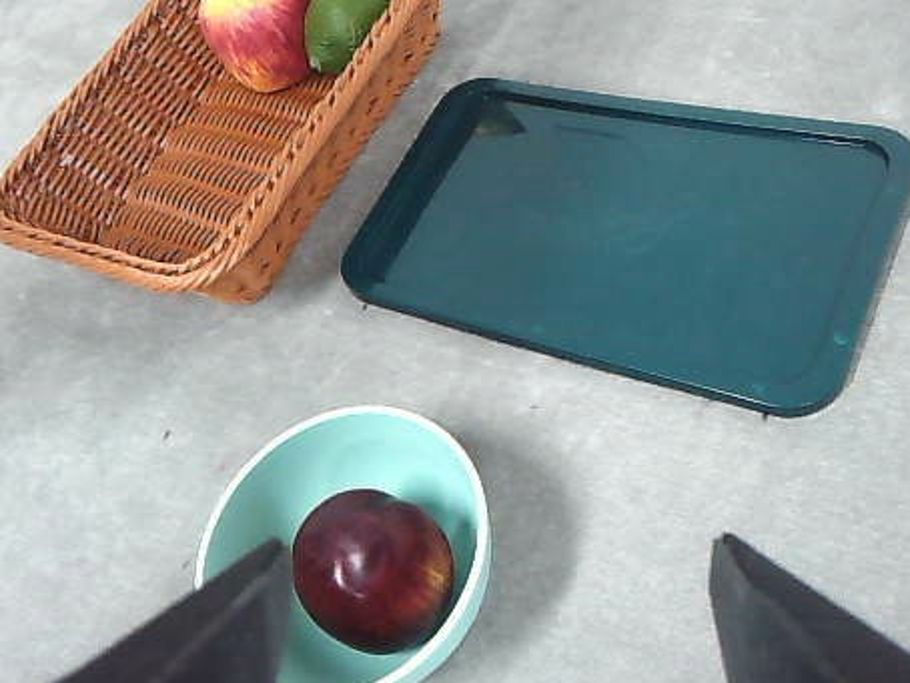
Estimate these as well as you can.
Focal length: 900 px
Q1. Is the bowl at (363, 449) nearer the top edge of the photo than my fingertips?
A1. yes

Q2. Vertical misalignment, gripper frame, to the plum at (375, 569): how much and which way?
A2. 0.127 meters down

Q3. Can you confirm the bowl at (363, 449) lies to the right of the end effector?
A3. no

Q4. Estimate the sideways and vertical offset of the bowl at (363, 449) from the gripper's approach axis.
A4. 0.059 meters left, 0.113 meters down

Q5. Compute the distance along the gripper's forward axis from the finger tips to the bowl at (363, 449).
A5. 0.251 meters

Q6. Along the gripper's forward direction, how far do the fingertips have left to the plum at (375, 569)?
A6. 0.181 meters

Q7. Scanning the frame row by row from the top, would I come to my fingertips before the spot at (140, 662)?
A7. yes

